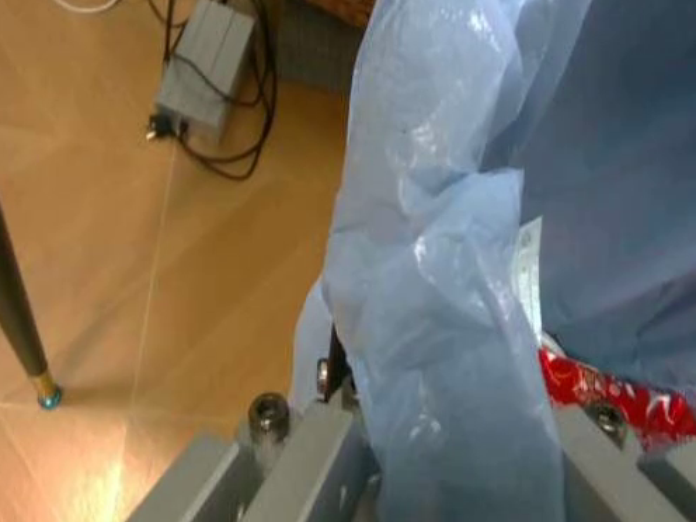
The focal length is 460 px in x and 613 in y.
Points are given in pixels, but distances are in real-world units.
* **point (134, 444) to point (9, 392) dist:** 20.3 cm
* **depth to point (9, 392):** 74.5 cm
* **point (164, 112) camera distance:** 95.7 cm
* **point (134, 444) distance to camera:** 75.7 cm
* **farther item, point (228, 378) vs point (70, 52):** point (70, 52)
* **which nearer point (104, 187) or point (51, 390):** point (51, 390)
